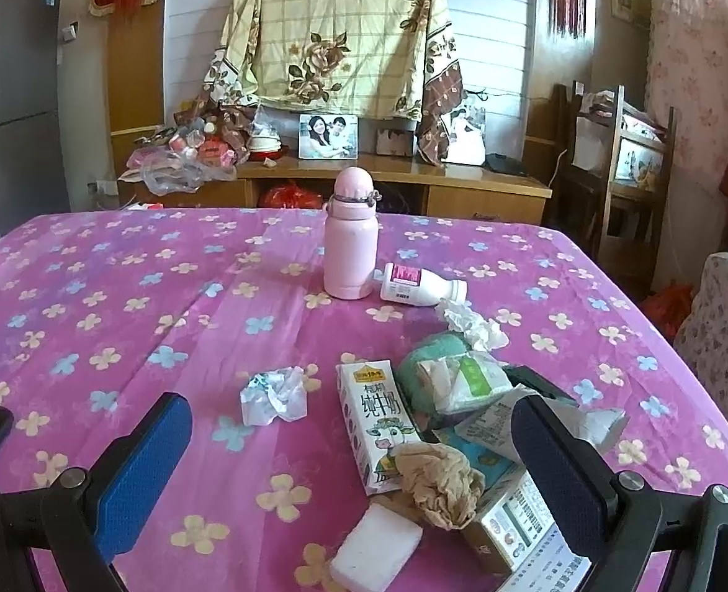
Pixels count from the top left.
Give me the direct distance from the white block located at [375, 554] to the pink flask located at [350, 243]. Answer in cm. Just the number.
35.2
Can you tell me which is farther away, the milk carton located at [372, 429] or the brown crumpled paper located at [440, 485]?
milk carton
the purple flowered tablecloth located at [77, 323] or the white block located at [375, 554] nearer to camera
white block
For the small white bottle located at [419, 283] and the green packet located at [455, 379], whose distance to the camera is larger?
small white bottle
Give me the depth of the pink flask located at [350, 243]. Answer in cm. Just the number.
46.7
